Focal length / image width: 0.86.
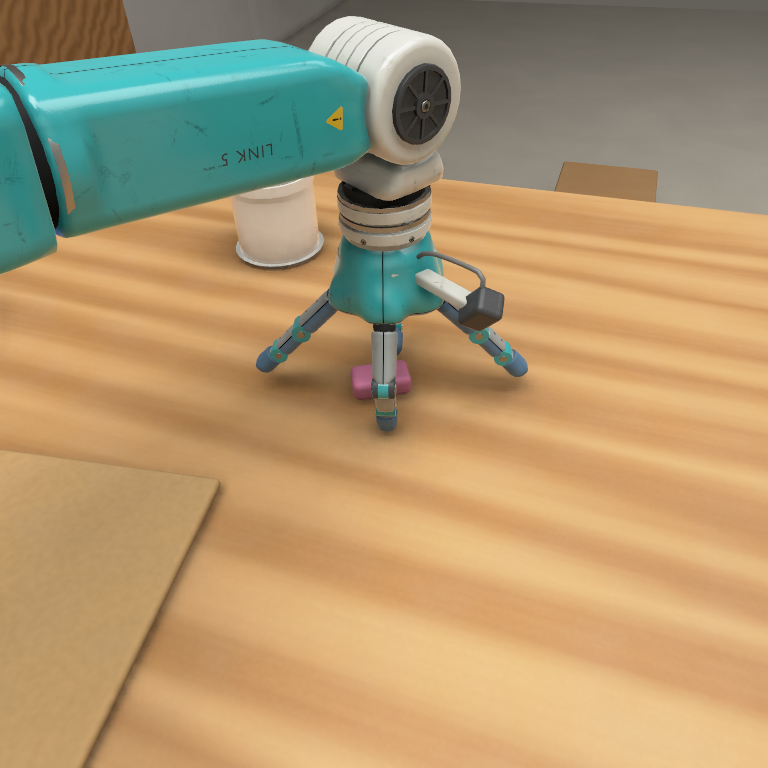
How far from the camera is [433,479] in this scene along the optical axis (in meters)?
0.454

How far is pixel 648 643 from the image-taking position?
362 millimetres

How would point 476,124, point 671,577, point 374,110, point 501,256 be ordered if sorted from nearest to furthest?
1. point 374,110
2. point 671,577
3. point 501,256
4. point 476,124

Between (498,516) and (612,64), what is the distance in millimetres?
3635

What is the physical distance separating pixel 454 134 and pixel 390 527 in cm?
266.8

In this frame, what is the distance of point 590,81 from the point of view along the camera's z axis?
3251 mm

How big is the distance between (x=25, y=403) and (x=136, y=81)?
1.131 feet

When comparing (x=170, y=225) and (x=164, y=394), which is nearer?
(x=164, y=394)

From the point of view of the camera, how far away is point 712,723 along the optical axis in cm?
33.1

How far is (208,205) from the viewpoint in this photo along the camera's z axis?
0.772 metres

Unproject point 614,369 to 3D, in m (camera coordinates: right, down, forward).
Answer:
(0.183, -0.012, 0.532)

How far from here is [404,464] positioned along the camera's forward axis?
465 millimetres

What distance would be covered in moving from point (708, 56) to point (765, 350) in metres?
3.645

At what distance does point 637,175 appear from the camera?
2.127m

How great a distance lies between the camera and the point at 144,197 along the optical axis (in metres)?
0.289

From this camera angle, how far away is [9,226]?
249 millimetres

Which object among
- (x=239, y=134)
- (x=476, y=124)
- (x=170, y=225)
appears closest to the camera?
(x=239, y=134)

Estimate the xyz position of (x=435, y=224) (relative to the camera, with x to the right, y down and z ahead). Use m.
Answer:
(0.055, -0.172, 0.719)

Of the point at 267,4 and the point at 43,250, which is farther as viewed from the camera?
the point at 267,4

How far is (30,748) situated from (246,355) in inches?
12.43

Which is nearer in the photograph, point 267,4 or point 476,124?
point 476,124

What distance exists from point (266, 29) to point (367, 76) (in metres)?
3.973

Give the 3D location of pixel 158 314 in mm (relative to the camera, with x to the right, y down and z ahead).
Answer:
(-207, -64, 612)
